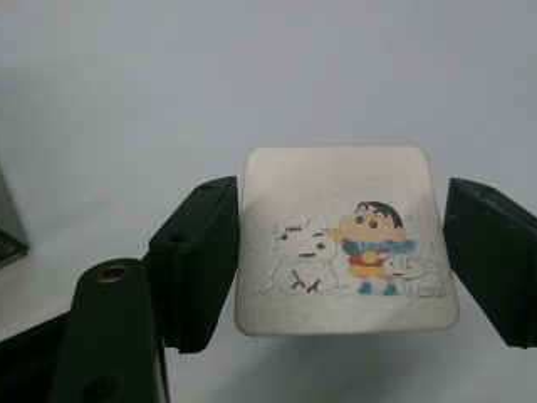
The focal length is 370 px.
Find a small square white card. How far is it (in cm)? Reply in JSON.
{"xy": [344, 267], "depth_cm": 8.7}
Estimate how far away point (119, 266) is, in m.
0.07
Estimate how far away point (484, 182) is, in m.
0.17
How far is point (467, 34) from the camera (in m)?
0.24
